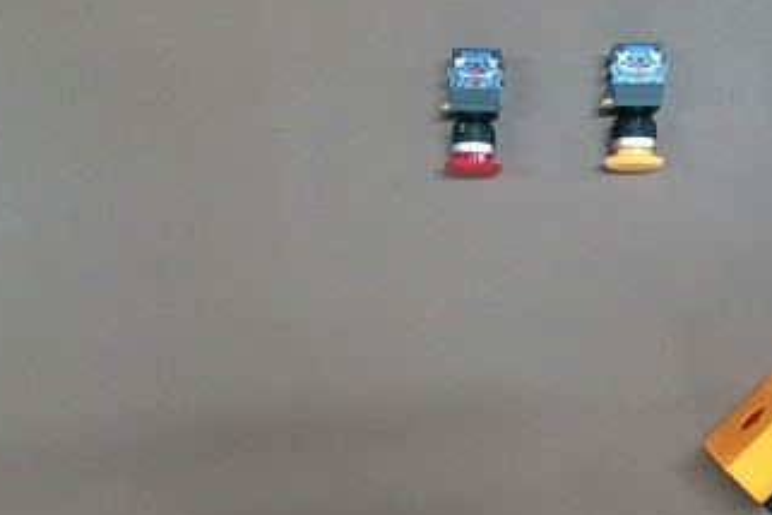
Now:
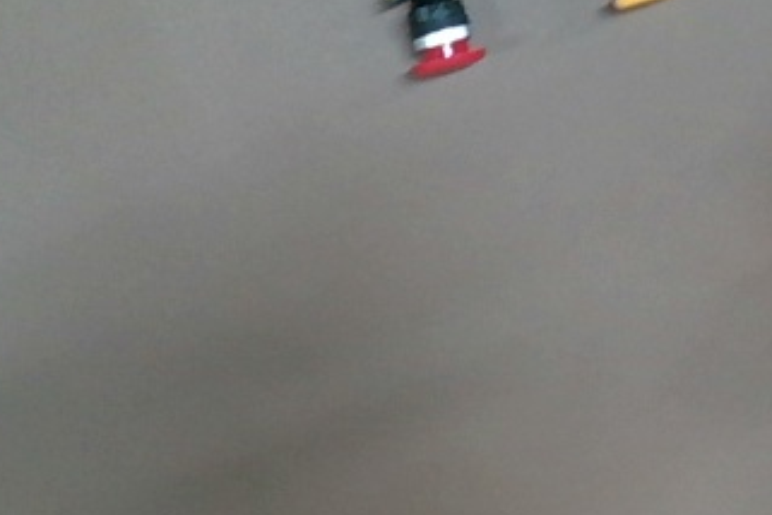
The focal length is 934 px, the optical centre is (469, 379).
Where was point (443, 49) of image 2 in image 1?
[471, 156]
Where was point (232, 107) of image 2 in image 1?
[309, 155]
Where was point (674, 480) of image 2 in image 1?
out of view
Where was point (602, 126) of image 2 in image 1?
[575, 251]
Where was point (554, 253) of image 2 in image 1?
[513, 336]
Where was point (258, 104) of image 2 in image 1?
[329, 159]
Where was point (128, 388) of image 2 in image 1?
[160, 337]
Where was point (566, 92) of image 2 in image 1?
[554, 218]
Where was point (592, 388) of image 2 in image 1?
[514, 455]
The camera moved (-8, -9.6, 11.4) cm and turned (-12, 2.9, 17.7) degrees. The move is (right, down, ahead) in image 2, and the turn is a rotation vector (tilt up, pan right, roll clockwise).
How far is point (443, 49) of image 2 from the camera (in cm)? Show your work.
Same point in image 1: (471, 156)
Lens distortion: small
Without the rotation = (471, 156) rotated by (12, -2.9, -17.7) degrees = (318, -44)
Shift in x = 318 − 443 = -125 px
Pixels from centre = 318 − 469 = -151 px
Depth = (focal length × move right − pixels from centre × move ahead) / shift = (934 × (-8) − (-151) × 11.4) / (-125) = (-7472 − (-1721.4)) / (-125) = -5750.6 / (-125) = 46.0 cm
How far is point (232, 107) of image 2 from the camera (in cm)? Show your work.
Same point in image 1: (309, 155)
Lens distortion: small
Without the rotation = (309, 155) rotated by (12, -2.9, -17.7) degrees = (150, 7)
Shift in y = 7 − 107 = -100 px
Pixels from centre = 7 − 379 = -372 px
Depth = (focal length × move down − pixels from centre × move ahead) / shift = (934 × (-9.6) − (-372) × 11.4) / (-100) = (-8966.4 − (-4240.8)) / (-100) = -4725.6 / (-100) = 47.3 cm
